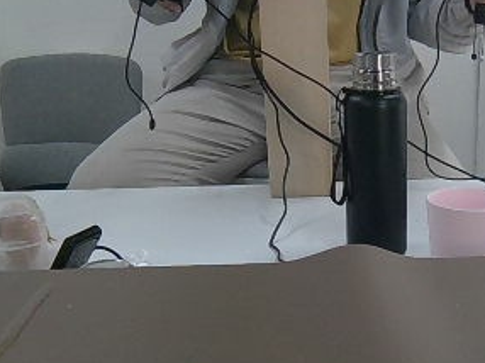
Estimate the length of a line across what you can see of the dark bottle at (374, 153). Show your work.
Actual size ≈ 7.0 cm
Edge pixels: (343, 153), (406, 153)
Size in pixels = 406 − 343 = 63 px
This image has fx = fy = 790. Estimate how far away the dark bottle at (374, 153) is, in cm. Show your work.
Distance = focal length × actual size ÷ size in pixels = 790 × 7.0 ÷ 63 = 87.8 cm
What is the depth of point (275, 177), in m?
1.170
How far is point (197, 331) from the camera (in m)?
0.472
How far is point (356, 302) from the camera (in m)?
0.508
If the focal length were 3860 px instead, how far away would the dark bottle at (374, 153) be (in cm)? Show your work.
Distance = focal length × actual size ÷ size in pixels = 3860 × 7.0 ÷ 63 = 428.9 cm
